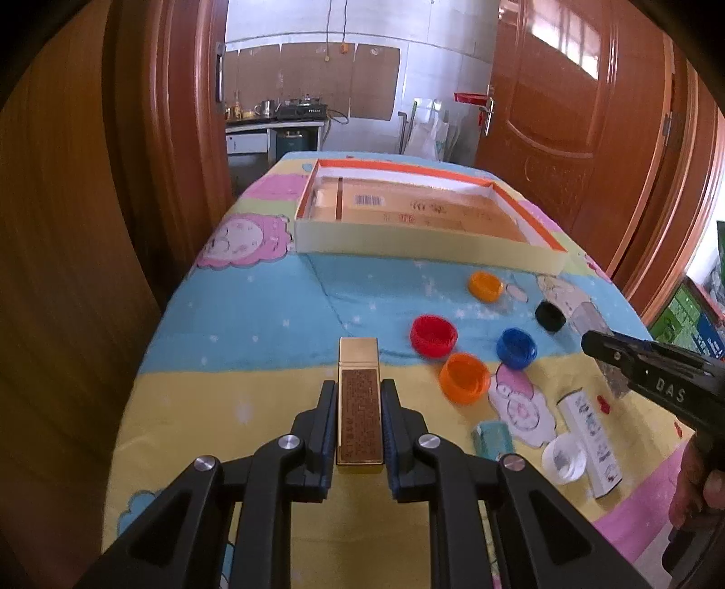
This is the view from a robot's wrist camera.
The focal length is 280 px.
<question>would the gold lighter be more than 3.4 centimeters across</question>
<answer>no</answer>
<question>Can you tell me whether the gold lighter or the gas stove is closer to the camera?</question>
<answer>The nearer one is the gold lighter.</answer>
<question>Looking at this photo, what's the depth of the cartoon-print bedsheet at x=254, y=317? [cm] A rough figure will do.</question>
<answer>It's roughly 18 centimeters from the lens.</answer>
